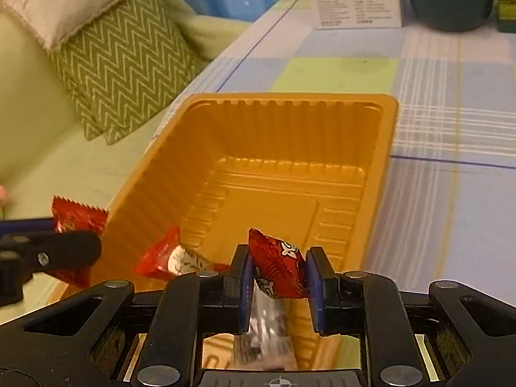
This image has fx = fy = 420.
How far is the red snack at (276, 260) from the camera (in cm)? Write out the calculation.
Physical size ≈ 2.0 cm
Edge pixels: (276, 239), (278, 298)
Apparent size = √((278 - 276)² + (298 - 239)²) = 59 px
Depth = focal length × physical size / apparent size = 420 × 2.0 / 59 = 14.2 cm
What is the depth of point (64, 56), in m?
1.038
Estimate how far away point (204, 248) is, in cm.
36.0
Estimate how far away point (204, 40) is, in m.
1.251
